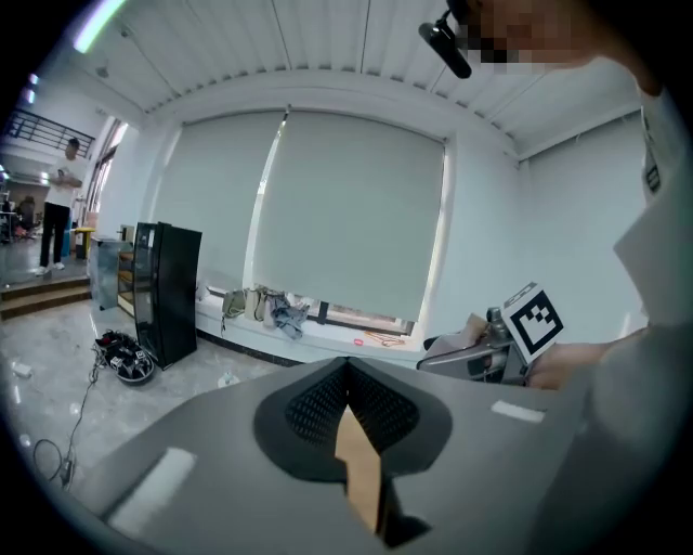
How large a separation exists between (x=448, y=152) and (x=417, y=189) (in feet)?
2.040

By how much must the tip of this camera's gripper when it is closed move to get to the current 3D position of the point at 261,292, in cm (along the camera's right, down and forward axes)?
(-74.1, 8.8, 122.6)

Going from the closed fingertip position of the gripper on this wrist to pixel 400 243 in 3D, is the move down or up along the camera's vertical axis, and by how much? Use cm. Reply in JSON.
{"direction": "up", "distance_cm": 35.7}

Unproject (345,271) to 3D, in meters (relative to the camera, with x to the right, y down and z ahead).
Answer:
(0.007, -0.041, 1.483)

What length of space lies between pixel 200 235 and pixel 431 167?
2.232 metres

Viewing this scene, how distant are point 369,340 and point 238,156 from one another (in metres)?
2.360

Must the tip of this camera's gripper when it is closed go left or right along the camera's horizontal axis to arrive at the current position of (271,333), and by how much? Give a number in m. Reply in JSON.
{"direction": "left", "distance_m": 0.650}

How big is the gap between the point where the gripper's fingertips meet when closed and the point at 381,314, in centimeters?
148.0

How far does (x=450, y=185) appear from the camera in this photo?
1.288m

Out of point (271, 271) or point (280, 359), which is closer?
point (280, 359)

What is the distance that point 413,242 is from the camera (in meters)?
1.453

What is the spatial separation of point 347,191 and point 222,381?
1565mm

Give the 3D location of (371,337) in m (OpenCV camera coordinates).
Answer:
(0.257, 0.591, 1.495)

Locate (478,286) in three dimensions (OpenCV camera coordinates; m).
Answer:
(1.275, 0.102, 1.312)

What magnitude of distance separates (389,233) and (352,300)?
711 mm

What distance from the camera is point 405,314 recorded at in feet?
4.956

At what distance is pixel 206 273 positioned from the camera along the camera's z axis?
4.889ft

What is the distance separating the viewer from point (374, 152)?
1.370 metres

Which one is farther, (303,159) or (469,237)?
(303,159)

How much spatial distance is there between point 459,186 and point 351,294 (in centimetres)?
144.7

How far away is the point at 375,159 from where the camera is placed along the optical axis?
137.9cm

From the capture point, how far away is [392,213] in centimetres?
142.8

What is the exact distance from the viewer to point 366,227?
144.2cm

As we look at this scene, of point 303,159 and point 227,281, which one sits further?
point 227,281

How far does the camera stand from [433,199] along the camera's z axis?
4.650ft
